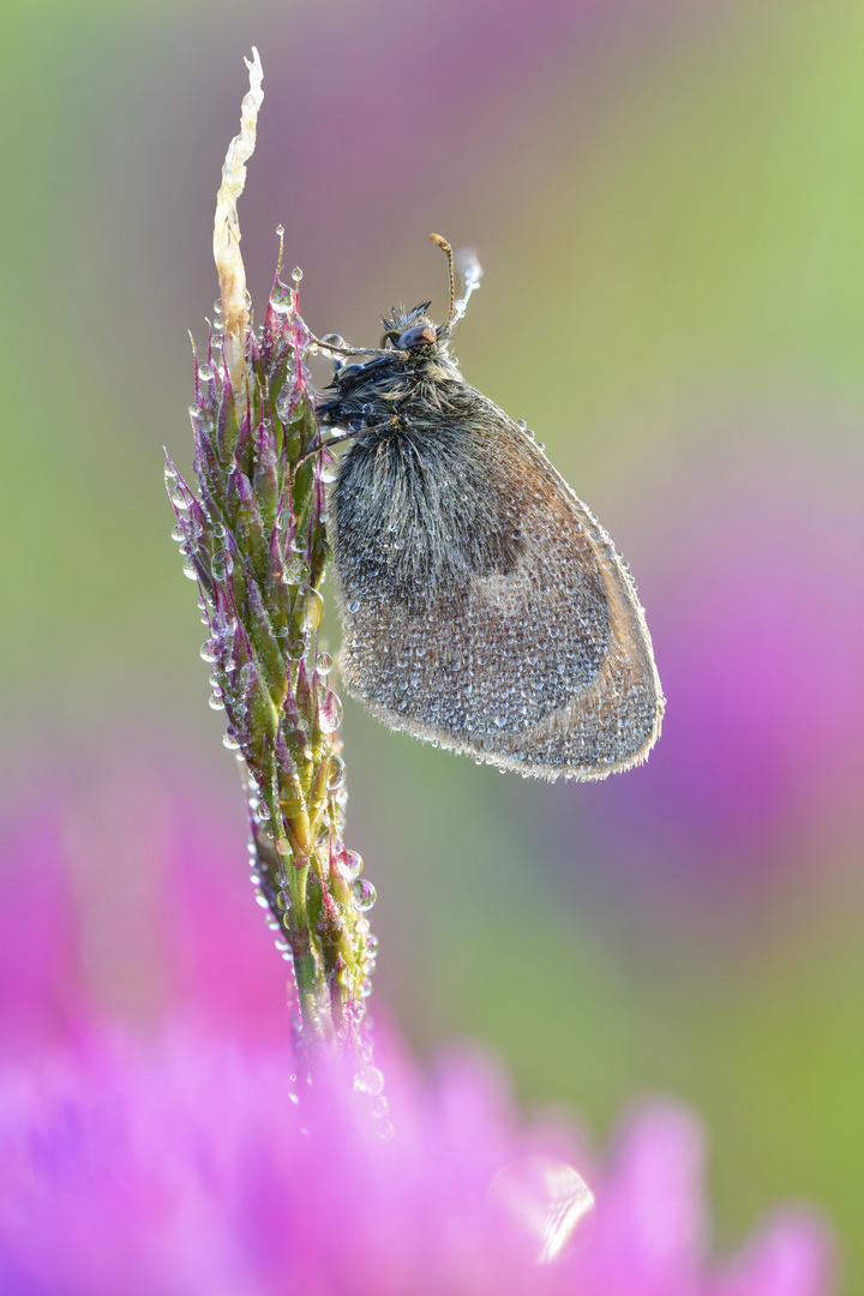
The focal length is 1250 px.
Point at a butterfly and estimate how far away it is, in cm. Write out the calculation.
Pixel: (478, 569)
Edges: (335, 336), (580, 775)
Span in the image = √((580 − 335)² + (775 − 336)²) = 503 px
Real span ≈ 2.0 cm
Distance from the camera = focal length × real span ÷ span in the image = 1250 × 2.0 ÷ 503 = 5.0 cm
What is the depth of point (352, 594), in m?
0.049
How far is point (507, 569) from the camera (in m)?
0.049
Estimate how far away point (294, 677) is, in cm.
3.5
